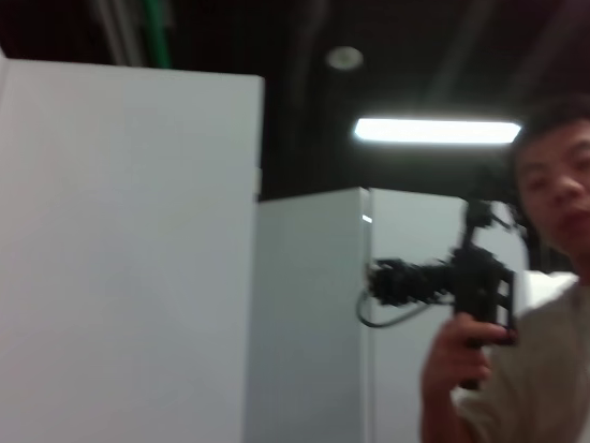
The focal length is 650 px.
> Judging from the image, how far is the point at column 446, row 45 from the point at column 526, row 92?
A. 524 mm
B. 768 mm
B. 768 mm
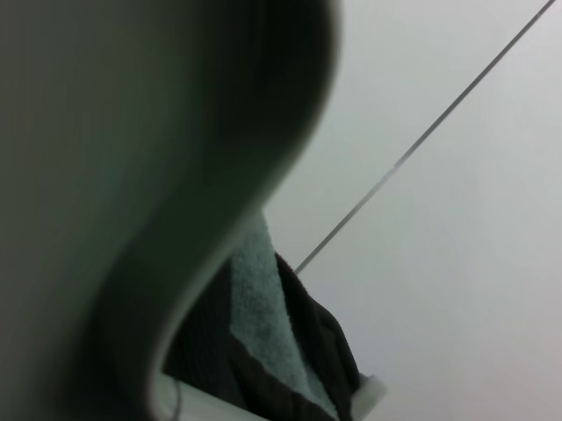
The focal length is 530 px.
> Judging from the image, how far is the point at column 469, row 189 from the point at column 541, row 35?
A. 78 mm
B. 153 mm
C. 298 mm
B. 153 mm
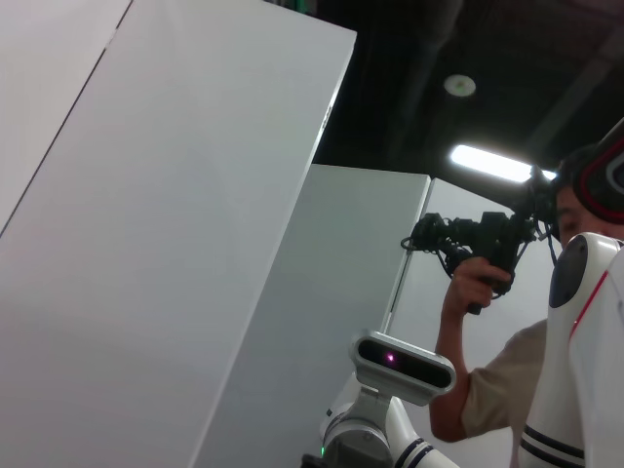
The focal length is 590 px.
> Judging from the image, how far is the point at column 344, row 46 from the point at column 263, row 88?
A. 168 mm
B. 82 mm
A. 168 mm
